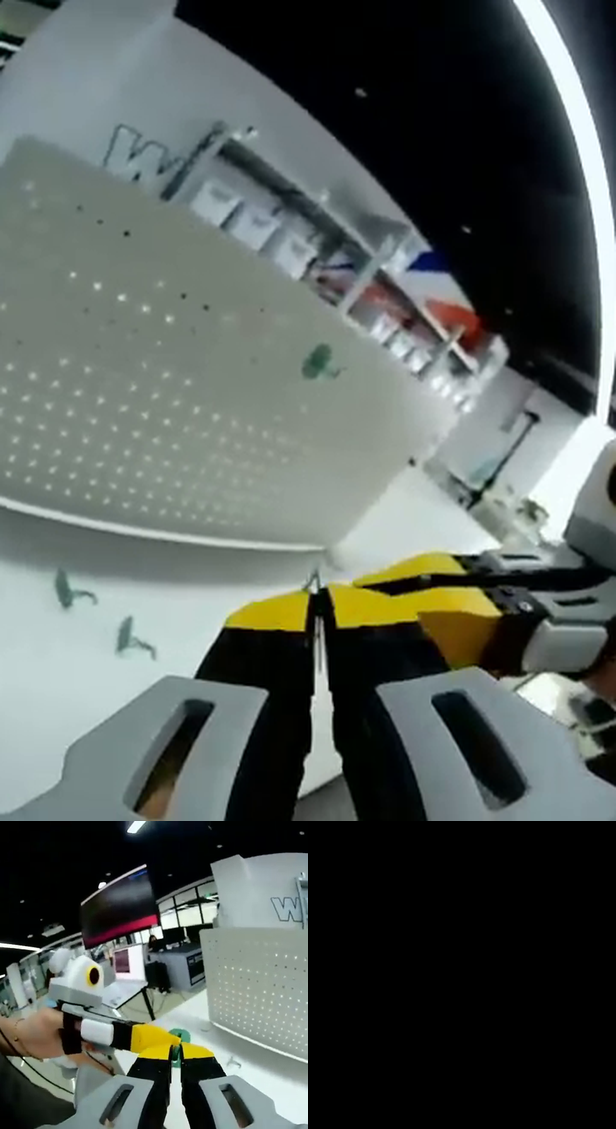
- Quick check: how far is point x=103, y=1074 from the dark screen located at x=119, y=907? No need to be exact. Tell me briefly.
- I'd say 0.7 m.
- Who is nearer to the camera, point x=147, y=956 or the dark screen located at x=119, y=907? Tell me briefly.
- Pretty sure it's the dark screen located at x=119, y=907.
- Order point x=186, y=985 and point x=239, y=931 by distance to the camera: which is closest? Tell me briefly.
- Point x=239, y=931, I think.
- What's the range from the camera to point x=188, y=891? No need to be exact. Tell me briefly.
- 3.6 m from the camera.
- Tell me the distance from the viewpoint to point x=103, y=1074. No need to be exact. Tell me briefly.
- Close to 0.3 m.
